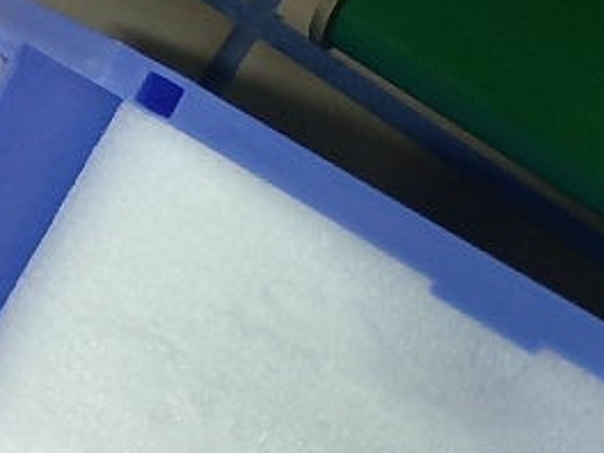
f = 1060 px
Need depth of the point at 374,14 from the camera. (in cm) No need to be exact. Approximately 32 cm.
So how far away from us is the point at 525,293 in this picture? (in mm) Approximately 242 mm.
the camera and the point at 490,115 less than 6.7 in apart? No.
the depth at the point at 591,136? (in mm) Approximately 306 mm.
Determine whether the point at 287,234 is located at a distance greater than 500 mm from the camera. No.
